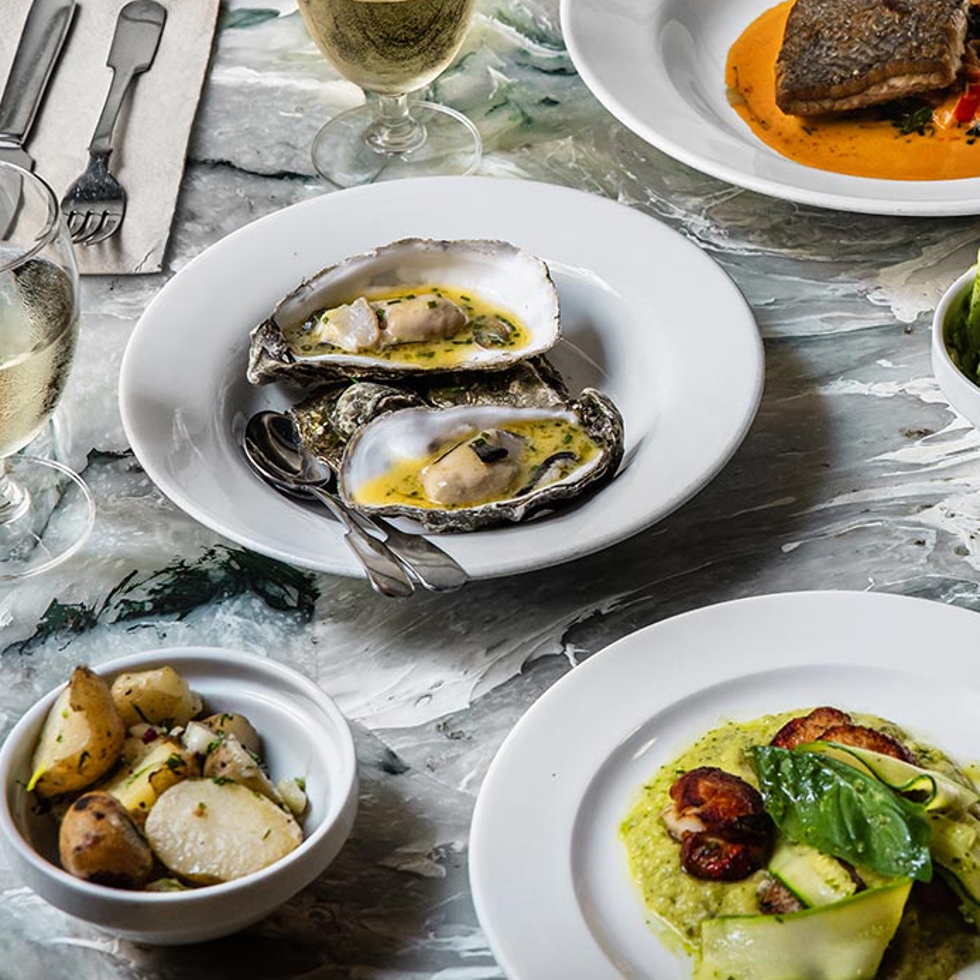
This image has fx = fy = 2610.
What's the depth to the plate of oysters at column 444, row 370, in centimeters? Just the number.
99.7
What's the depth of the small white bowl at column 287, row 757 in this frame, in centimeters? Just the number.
85.6
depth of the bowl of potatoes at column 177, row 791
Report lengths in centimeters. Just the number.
82.1
